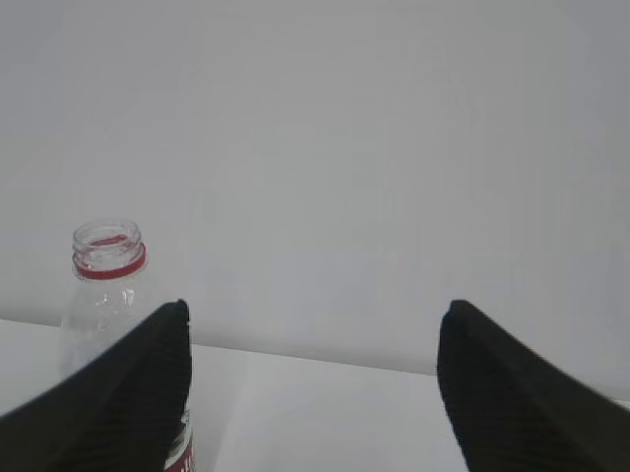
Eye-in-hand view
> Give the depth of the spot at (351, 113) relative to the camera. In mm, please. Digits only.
361
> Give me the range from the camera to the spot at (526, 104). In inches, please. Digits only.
13.6
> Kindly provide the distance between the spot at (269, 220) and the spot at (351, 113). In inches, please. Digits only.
4.6
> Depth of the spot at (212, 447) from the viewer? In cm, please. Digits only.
36.9
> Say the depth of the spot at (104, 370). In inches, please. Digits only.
3.2
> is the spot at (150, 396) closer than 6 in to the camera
yes
